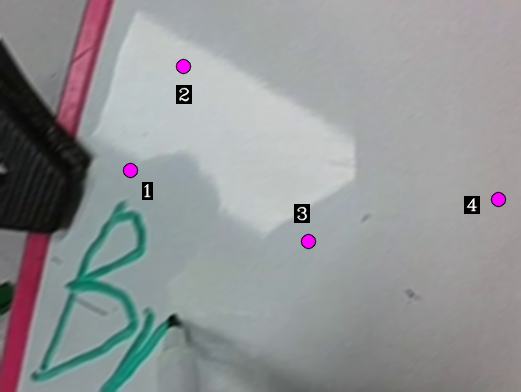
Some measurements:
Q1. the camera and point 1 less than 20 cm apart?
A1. yes

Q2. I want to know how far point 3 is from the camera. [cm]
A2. about 12.6 cm

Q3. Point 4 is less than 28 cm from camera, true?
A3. yes

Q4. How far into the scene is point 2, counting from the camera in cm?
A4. about 12.7 cm

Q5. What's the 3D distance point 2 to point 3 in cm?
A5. about 4.4 cm

